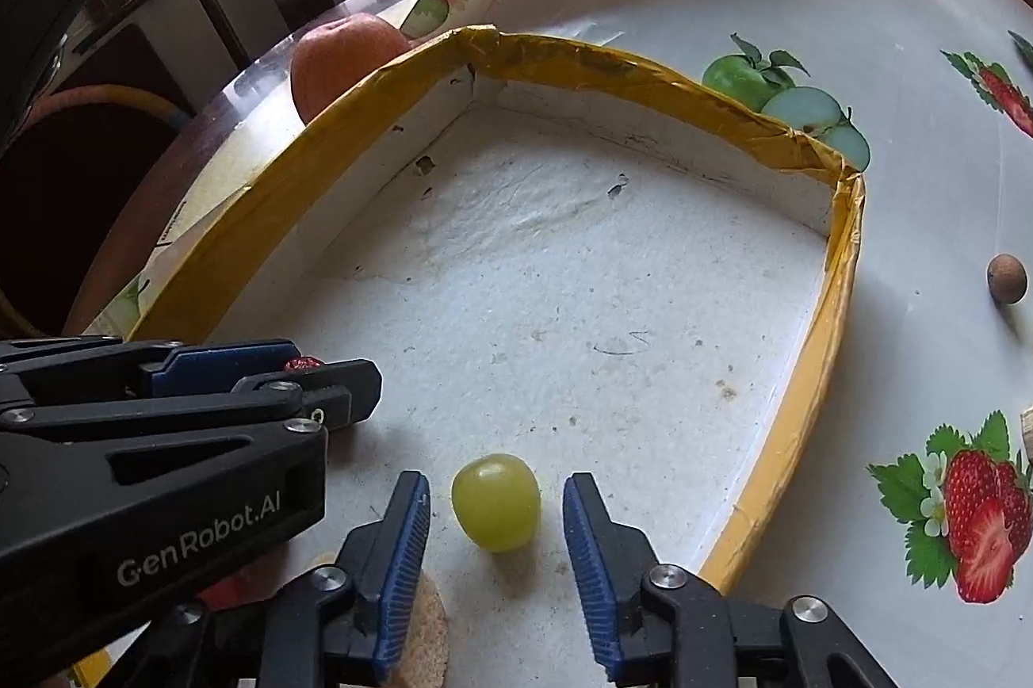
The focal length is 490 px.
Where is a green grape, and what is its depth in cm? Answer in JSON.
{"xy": [498, 501], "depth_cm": 11.9}
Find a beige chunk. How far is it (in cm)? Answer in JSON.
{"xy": [421, 640], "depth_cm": 10.6}
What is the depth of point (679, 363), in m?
0.147
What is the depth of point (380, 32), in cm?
19.7
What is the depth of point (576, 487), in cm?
10.9
